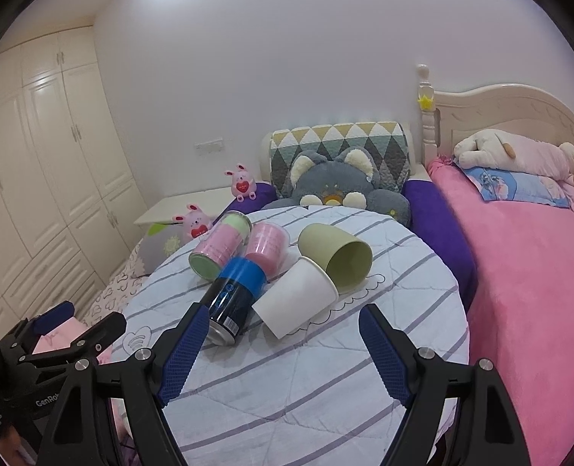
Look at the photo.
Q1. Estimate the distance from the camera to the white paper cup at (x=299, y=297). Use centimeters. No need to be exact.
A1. 25

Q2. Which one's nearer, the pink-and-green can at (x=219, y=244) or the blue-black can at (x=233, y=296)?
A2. blue-black can

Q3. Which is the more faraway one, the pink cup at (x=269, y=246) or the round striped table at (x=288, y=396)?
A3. pink cup

